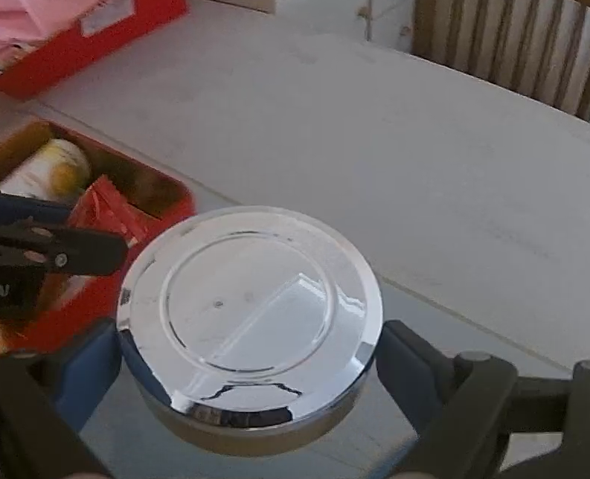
Please tell me the depth of the packet seen at (108,213) as seen from the camera. In centimeters, please. 22.8
What's the depth to the chrome lid seen at (253,310)? In centimeters, please. 14.1
Depth ordering question: the surface at (13,305) in front of the surface at (587,323) relative to the camera? yes
Tell me which of the surface at (306,34) and the surface at (0,117) sits nearer to the lens. surface at (0,117)
If you measured from the camera, would the surface at (571,137) or the surface at (487,76) be closer? surface at (571,137)
